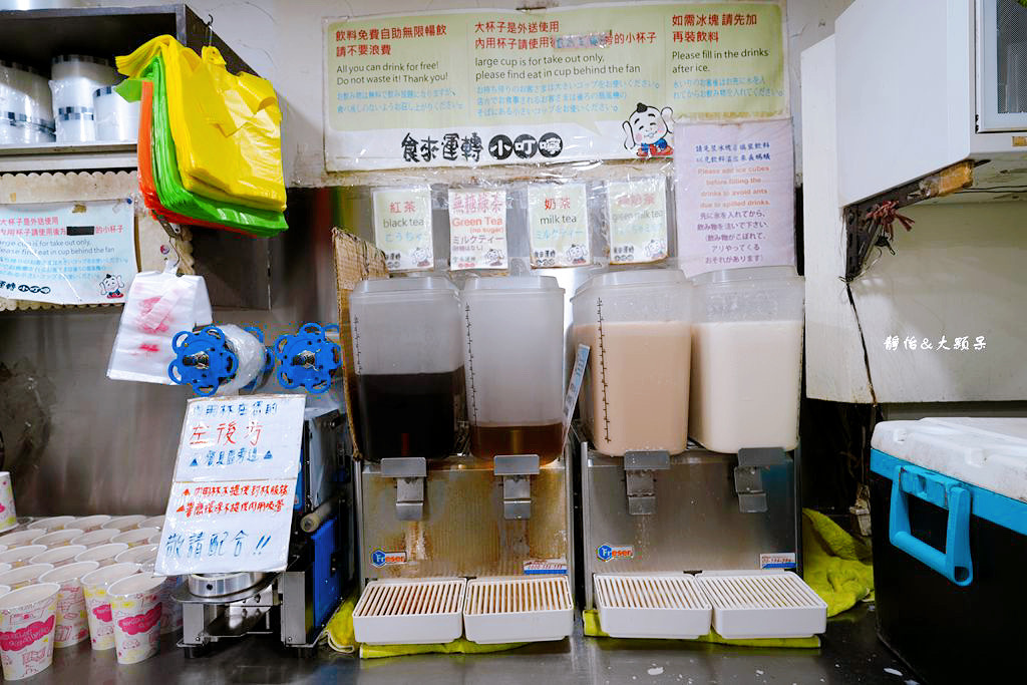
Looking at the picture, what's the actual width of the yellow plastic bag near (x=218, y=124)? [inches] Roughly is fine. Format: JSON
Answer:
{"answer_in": 9}
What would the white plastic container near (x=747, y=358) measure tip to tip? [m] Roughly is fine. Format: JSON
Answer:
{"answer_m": 0.33}
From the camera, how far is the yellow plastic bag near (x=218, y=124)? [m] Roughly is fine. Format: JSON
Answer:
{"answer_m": 1.24}
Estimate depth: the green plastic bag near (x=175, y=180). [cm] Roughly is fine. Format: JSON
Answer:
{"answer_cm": 119}
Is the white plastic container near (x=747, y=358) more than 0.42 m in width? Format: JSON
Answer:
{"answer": false}
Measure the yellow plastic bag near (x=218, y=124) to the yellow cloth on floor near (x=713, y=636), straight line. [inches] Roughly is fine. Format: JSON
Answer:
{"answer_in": 54}
